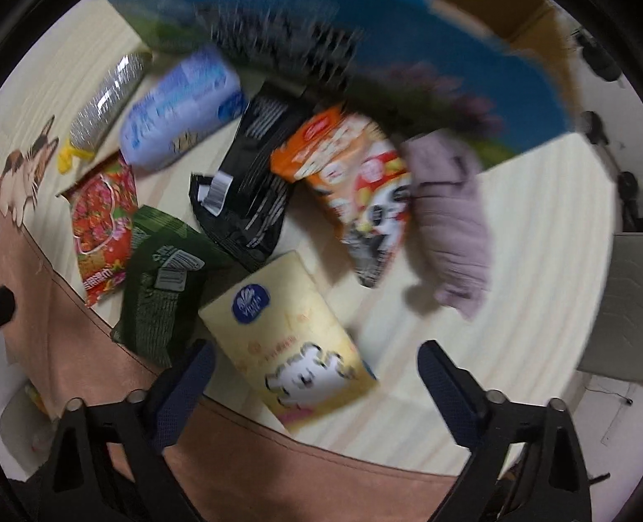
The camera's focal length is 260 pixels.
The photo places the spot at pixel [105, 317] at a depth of 21.9 cm.
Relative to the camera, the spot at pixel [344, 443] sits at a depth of 24.7 cm.
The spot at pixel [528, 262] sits 24.8 cm from the camera.
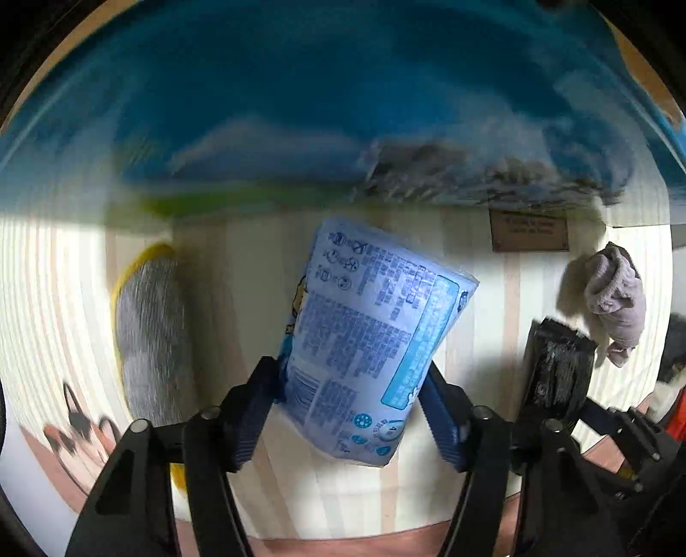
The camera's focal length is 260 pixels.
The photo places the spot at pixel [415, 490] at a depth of 11.2 cm.
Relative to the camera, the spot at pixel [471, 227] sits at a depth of 10.3 cm.
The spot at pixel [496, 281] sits 10.6 cm from the camera.
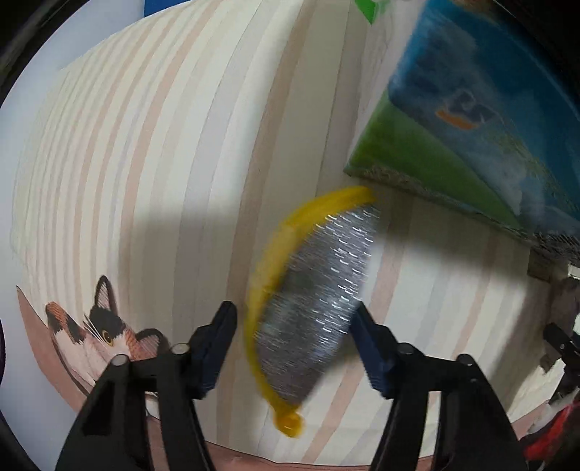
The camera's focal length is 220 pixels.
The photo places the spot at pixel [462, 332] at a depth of 10.1 cm.
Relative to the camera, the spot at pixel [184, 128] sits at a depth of 10.3 cm.
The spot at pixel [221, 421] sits 11.7 cm from the camera.
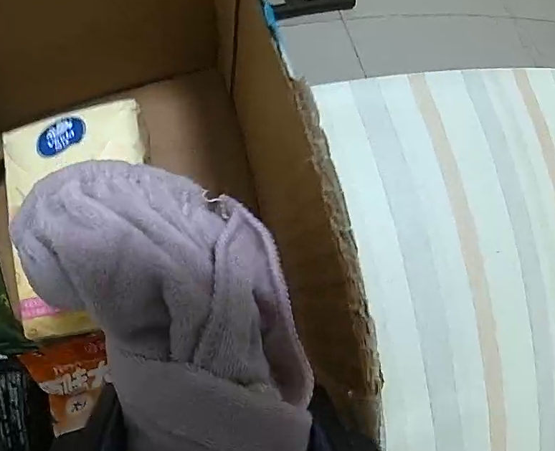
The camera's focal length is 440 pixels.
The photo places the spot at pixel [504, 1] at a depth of 107.6 cm.
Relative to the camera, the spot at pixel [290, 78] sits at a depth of 10.7 cm.
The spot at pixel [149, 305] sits 8.8 cm from the camera.
